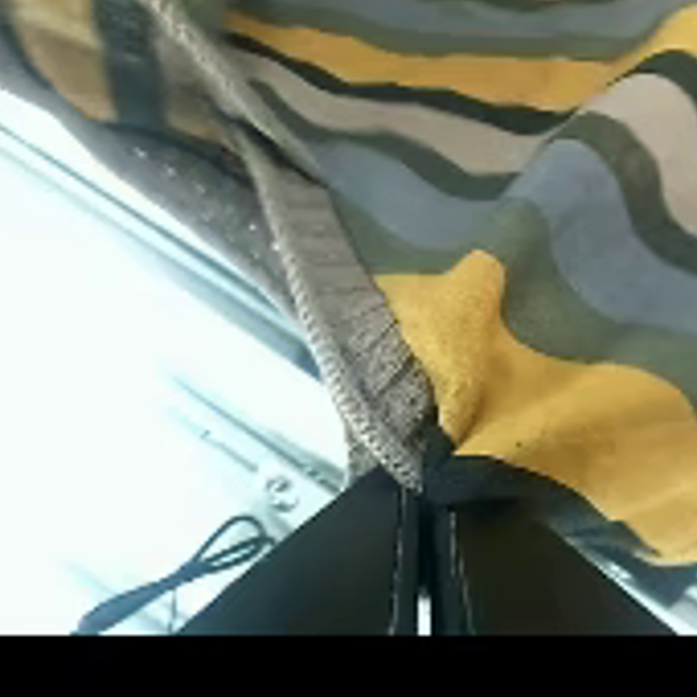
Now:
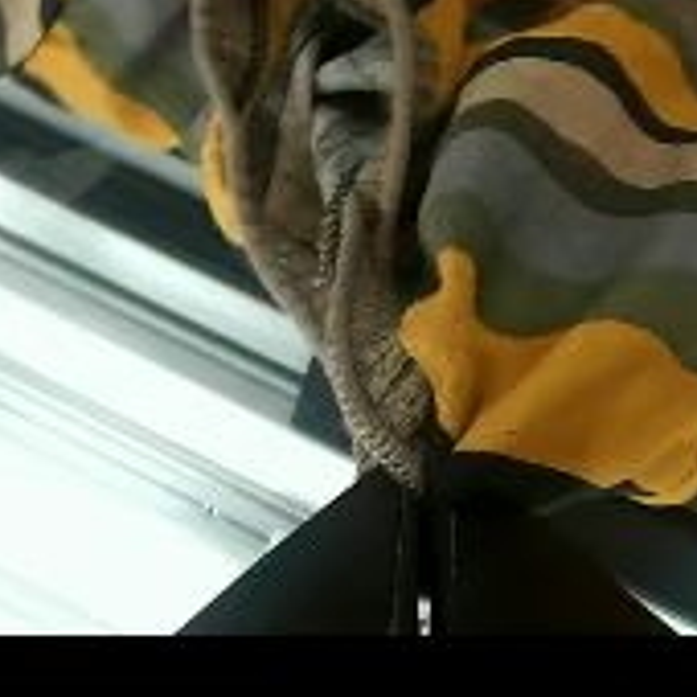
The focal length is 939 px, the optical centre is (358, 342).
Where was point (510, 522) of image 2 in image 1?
on the gripper
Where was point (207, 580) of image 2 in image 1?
[182, 510]
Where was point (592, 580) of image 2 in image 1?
on the gripper
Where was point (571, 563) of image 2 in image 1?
on the gripper
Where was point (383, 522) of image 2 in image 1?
on the gripper
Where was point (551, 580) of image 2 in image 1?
on the gripper
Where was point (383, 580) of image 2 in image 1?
on the gripper
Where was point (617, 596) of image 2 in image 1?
on the gripper
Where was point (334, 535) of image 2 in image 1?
on the gripper
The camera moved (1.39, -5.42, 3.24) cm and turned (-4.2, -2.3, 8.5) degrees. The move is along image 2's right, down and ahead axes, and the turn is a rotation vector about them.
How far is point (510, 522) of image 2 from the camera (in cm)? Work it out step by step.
In image 1: it moves with the camera, so can't triangulate
Estimated depth ≈ 13.2 cm
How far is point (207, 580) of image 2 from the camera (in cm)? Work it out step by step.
In image 1: (182, 510)
Lens distortion: small
Without the rotation = (182, 510) rotated by (4.2, 2.3, -8.5) degrees = (244, 460)
Parallax in y = 460 − 580 = -120 px
Pixels from centre = 460 − 342 = 118 px
Depth = (focal length × move down − pixels from centre × move ahead) ÷ parallax = (939 × (-5.42) − 118 × 3.24) ÷ (-120) = (-5089.38 − 382.32) ÷ (-120) = -5471.7 ÷ (-120) = 45.6 cm
